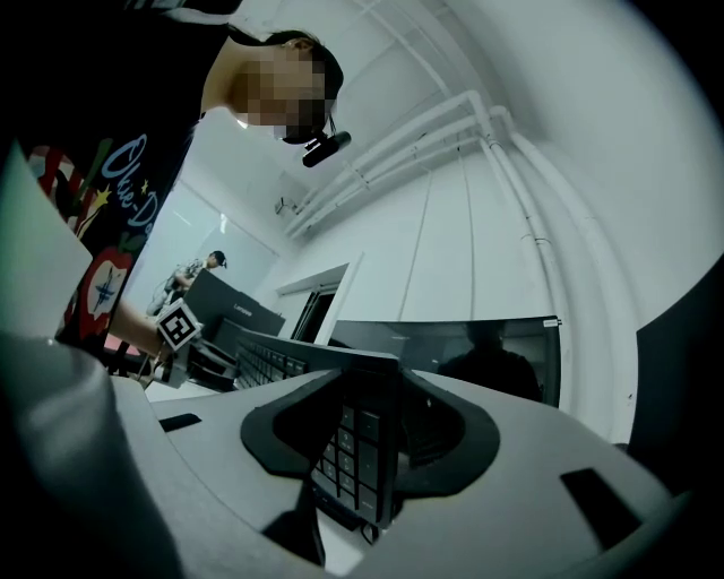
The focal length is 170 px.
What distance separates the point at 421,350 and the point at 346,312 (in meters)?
0.72

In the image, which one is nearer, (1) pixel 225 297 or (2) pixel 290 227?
(1) pixel 225 297

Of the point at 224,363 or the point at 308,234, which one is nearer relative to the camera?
the point at 224,363

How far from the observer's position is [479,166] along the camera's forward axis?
3.019ft

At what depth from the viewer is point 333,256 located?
1.66 meters

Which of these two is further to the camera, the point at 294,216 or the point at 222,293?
the point at 294,216

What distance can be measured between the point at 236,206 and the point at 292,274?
68.44 inches

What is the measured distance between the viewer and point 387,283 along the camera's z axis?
90.7cm

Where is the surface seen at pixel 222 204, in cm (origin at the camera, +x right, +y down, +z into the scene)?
(-259.6, -146.5, 228.1)

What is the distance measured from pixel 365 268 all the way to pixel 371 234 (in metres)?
0.39

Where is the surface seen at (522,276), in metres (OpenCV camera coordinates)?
(0.505, -0.036, 0.458)

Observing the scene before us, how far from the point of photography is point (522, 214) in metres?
0.47

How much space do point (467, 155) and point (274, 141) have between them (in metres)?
2.89

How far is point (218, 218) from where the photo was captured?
2.28 meters

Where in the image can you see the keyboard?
(352, 442)

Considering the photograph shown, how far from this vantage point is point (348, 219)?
204.0cm

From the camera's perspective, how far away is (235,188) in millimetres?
2314

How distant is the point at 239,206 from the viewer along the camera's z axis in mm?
2459
